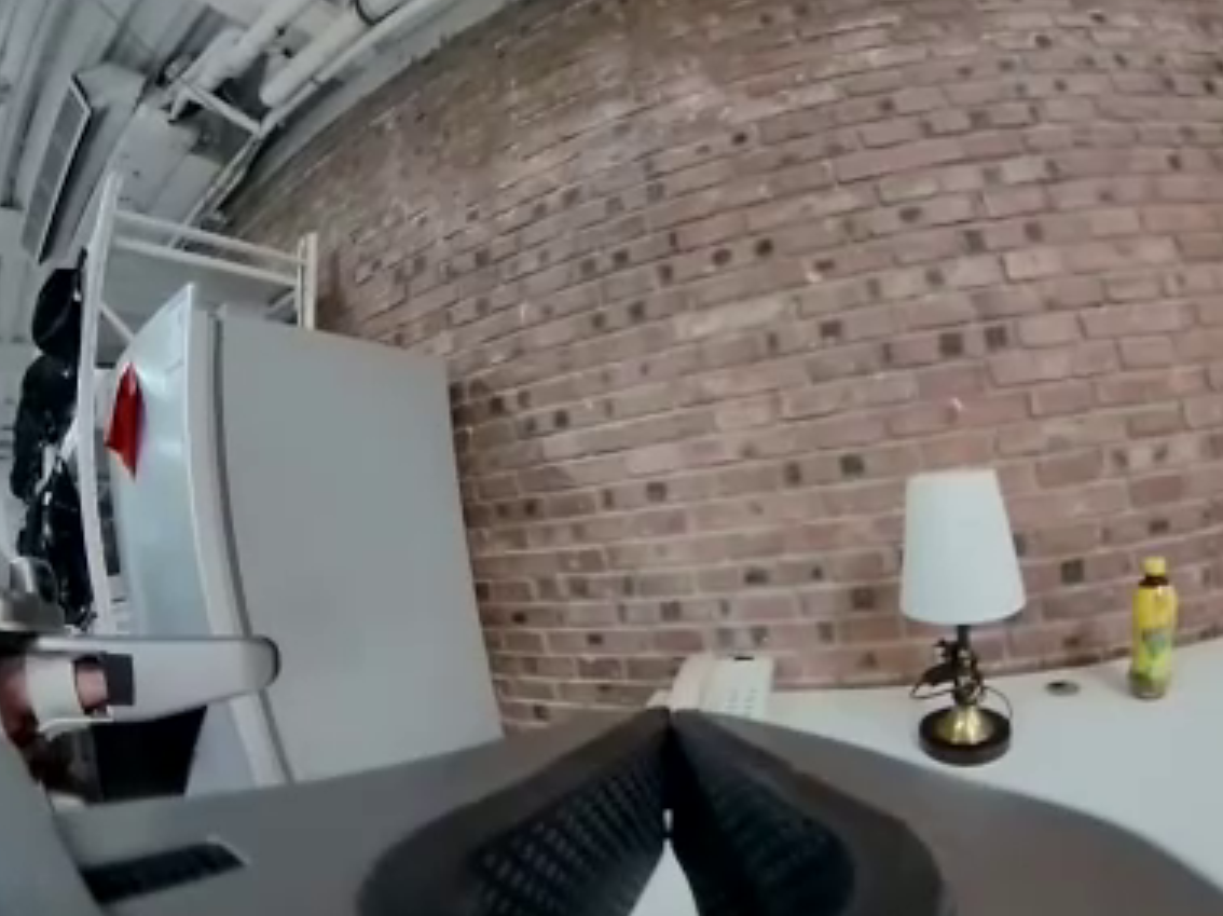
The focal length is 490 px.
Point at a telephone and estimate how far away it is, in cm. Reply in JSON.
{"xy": [732, 687], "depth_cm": 79.3}
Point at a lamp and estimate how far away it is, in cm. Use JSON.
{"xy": [965, 577], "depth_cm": 52.2}
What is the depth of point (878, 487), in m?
0.81
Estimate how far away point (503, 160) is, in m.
1.02
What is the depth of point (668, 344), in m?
0.91
